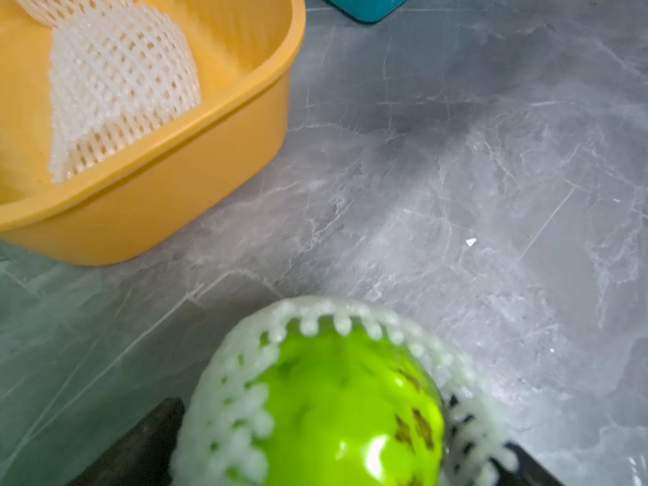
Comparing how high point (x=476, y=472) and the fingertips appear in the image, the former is lower.
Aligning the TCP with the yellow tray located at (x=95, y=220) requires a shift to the left.
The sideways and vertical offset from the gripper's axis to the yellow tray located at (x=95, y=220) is 8.1 centimetres to the left and 5.1 centimetres up.
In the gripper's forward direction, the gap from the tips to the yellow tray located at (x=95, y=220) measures 3.4 centimetres.
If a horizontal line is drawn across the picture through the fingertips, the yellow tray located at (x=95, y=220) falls above it.
